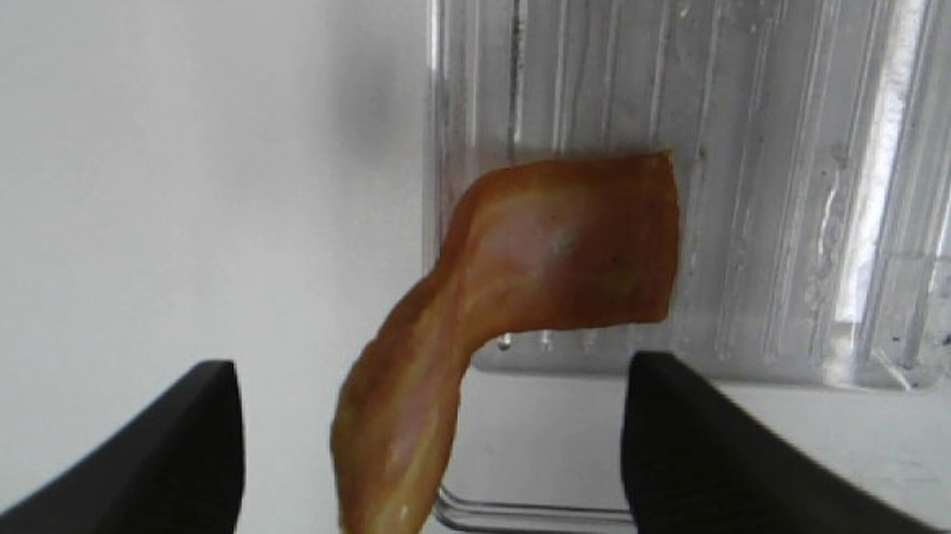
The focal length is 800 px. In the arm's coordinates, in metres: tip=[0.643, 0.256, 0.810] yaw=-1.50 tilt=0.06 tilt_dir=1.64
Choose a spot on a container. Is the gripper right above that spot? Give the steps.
Container: at (721, 7)
Going straight down, the gripper lands at: (431, 370)
Gap right in the picture ≈ 0.059 m
Gap up in the picture ≈ 0.051 m
Picture right, in the arm's axes = (cos(yaw), sin(yaw)) = (cos(-1.50), sin(-1.50)) = (0.071, -0.997)
Picture up, in the arm's axes = (-sin(yaw), cos(yaw)) = (0.997, 0.071)
Move = gap right · picture right + gap up · picture up = 0.059 · (0.071, -0.997) + 0.051 · (0.997, 0.071) = (0.055, -0.055) m
Goal = tip + move = (0.643, 0.256) + (0.055, -0.055) = (0.698, 0.201) m
Length of the move = √(0.055² + (-0.055)²) = 0.078 m
Lined up (within 0.02 m)? 0.078 ≥ 0.02, so no
